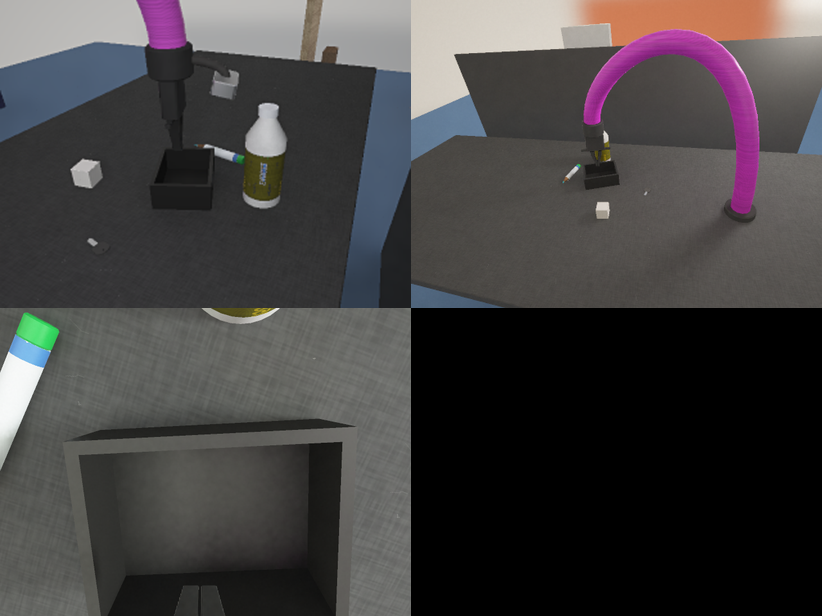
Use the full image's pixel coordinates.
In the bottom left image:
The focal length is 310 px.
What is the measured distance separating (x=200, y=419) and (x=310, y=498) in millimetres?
81

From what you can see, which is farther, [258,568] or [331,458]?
[258,568]

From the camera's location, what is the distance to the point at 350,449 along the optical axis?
0.454ft

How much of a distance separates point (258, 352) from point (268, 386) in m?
0.020

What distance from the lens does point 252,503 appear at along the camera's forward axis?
19.3 centimetres

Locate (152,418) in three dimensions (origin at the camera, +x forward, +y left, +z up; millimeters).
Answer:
(186, 31, 26)

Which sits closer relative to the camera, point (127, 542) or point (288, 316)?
point (288, 316)

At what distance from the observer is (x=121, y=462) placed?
18.8 cm

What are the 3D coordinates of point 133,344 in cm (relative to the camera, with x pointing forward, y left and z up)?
(17.7, 4.1, 6.6)

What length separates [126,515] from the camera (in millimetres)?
195

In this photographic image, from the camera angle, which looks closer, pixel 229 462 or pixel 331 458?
pixel 331 458

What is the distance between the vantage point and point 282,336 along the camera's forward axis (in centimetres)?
17.5

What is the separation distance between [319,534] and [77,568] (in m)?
0.155

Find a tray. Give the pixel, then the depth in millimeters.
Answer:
(215, 517), 195 millimeters

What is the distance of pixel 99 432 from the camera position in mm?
174

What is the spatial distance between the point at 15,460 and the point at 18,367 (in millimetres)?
60

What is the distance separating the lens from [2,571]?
0.681 feet

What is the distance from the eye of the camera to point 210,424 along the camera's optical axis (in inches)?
7.26
